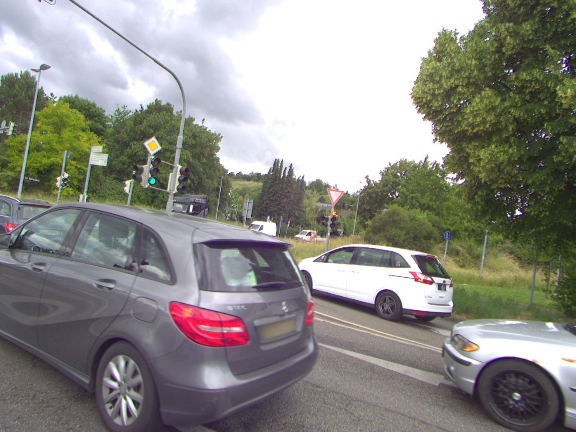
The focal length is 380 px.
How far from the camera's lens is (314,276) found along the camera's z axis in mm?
3050

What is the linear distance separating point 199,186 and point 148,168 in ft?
30.5

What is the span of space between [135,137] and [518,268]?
50541mm

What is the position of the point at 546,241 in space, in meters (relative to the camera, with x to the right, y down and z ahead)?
(7.40, 0.70, 11.37)

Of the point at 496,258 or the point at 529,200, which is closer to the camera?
the point at 529,200

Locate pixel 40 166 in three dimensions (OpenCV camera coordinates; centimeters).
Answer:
(-2895, -562, 4360)

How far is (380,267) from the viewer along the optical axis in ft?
30.0

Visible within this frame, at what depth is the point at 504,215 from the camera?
12048mm

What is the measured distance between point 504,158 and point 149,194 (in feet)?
169

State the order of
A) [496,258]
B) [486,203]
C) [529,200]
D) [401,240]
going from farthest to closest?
[496,258]
[401,240]
[486,203]
[529,200]

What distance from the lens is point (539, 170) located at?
10.3 metres

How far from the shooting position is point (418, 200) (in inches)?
1357

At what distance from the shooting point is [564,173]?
10.1 meters

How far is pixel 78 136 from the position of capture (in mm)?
49428

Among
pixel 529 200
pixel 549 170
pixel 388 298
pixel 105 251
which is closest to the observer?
pixel 105 251

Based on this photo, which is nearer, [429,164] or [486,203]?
[486,203]

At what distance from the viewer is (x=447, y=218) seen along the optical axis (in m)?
33.6

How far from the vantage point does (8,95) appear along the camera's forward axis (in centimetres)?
4645

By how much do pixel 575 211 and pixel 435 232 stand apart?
17.2 meters

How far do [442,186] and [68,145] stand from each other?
41.7m

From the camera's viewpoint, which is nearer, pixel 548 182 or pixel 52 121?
pixel 548 182

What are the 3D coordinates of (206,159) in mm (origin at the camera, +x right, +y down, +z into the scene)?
(-13253, -8895, 62052)

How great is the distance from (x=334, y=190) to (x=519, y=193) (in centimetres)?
822
